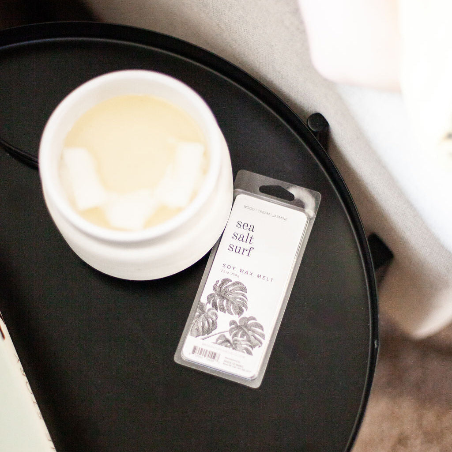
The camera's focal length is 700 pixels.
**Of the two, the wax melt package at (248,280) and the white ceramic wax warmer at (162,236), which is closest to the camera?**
In the comparison between the wax melt package at (248,280) and the white ceramic wax warmer at (162,236), the closer to the camera is the white ceramic wax warmer.

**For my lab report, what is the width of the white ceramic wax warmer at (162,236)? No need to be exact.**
Measured across, the white ceramic wax warmer at (162,236) comes to 13cm.

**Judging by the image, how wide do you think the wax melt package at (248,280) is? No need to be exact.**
The wax melt package at (248,280) measures 6cm across.

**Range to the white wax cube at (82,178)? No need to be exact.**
Looking through the camera, the white wax cube at (82,178) is about 45cm away.

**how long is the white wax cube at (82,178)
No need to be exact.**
At its longest, the white wax cube at (82,178) measures roughly 4cm.

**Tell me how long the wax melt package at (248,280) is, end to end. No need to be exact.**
Physically, the wax melt package at (248,280) is about 15cm in length.

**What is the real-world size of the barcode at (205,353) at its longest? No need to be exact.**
From one end to the other, the barcode at (205,353) is roughly 2cm.

